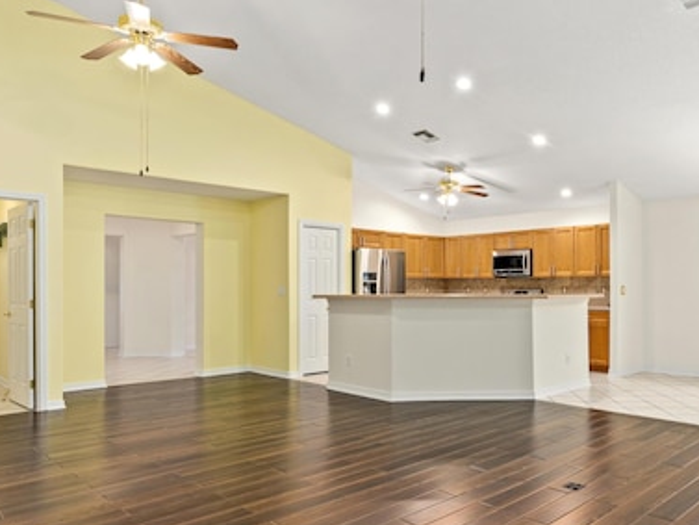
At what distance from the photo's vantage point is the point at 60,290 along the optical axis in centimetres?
617

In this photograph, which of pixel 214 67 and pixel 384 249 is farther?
pixel 384 249

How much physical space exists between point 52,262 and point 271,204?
2.94 metres

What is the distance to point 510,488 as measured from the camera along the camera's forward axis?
3207mm

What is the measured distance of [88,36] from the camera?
6.35m

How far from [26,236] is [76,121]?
1.25 metres

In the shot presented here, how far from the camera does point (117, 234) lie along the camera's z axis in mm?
10828

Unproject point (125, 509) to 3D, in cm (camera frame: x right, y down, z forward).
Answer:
(-117, 131, 317)

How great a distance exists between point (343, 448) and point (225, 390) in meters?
3.07

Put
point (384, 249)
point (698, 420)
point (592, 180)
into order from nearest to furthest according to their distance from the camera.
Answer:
point (698, 420)
point (592, 180)
point (384, 249)

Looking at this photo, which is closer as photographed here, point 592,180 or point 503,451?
point 503,451

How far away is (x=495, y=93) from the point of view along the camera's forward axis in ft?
19.1

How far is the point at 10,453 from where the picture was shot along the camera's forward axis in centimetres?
438

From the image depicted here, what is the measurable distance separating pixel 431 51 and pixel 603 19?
155cm

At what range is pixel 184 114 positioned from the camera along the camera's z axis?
6.96 m

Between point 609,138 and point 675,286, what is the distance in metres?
2.72

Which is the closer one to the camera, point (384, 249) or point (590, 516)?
point (590, 516)

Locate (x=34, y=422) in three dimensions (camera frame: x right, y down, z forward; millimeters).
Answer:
(-2764, 1434, 5462)

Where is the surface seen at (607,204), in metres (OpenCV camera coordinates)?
(3.94, -0.87, 8.45)

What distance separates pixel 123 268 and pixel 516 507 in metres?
9.27

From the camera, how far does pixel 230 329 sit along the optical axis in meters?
8.51

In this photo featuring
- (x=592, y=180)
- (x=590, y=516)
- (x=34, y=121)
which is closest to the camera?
(x=590, y=516)

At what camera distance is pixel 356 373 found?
6.47 meters
